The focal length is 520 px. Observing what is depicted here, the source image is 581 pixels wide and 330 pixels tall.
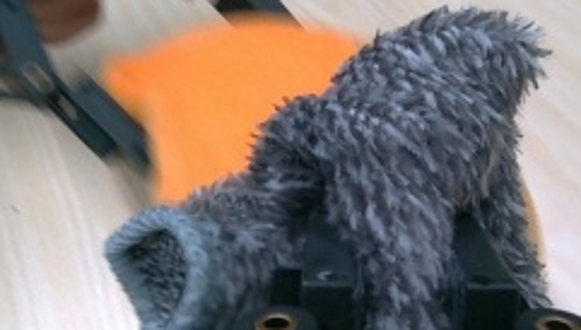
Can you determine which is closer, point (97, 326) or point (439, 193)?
point (439, 193)

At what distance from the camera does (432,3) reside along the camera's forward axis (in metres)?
0.328

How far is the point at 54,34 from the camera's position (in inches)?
8.69

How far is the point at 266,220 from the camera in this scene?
93mm

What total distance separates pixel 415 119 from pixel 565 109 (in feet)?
0.714

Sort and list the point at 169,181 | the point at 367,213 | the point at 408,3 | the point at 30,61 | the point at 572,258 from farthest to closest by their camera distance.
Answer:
the point at 408,3 > the point at 572,258 > the point at 30,61 > the point at 169,181 > the point at 367,213

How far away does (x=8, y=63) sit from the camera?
15.9 cm

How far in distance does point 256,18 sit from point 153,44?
6.41 inches

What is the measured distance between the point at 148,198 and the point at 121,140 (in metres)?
0.098

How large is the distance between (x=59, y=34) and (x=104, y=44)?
0.375 feet

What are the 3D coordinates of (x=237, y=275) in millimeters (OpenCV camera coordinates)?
(-9, 19, 88)

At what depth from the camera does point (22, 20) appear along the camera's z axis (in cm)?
16.1

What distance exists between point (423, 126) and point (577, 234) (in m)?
0.172

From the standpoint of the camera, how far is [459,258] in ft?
0.243

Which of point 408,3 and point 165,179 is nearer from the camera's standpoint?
point 165,179

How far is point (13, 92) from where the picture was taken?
16.1cm

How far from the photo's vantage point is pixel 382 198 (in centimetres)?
7.7

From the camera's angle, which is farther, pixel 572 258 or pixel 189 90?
pixel 572 258

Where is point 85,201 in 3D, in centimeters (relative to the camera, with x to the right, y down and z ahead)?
(-9.6, 1.8, 25.5)

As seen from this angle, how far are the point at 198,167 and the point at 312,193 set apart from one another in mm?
44

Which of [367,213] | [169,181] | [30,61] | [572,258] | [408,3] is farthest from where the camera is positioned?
[408,3]

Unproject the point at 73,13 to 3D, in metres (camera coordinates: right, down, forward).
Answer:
(-0.083, -0.058, 0.212)

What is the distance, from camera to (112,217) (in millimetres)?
247
